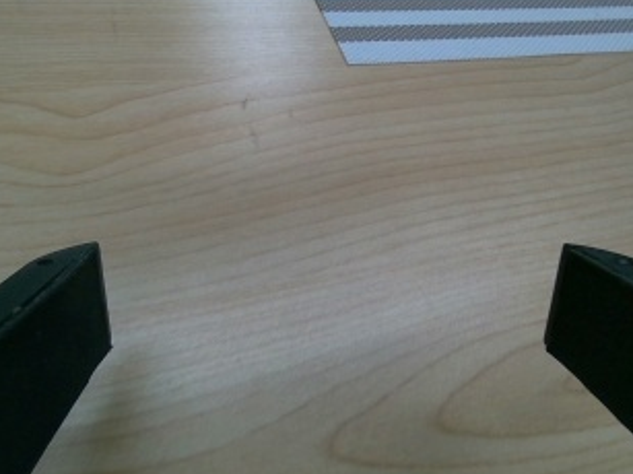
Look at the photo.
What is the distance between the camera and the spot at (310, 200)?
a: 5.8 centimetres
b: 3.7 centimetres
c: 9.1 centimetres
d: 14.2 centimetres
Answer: d
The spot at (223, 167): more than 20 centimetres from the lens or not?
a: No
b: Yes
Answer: a
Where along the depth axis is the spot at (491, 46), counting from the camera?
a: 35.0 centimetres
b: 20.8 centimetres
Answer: b
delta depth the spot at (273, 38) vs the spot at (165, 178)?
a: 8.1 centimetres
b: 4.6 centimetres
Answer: b
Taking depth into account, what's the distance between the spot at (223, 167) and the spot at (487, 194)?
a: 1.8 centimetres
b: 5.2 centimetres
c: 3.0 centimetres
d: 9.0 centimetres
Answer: d
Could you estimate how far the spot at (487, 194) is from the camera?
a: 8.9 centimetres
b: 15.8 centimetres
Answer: b
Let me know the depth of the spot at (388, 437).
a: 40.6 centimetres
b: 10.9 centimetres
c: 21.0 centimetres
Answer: b
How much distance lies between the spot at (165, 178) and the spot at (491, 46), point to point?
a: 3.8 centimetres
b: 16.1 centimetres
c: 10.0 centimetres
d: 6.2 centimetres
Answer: b
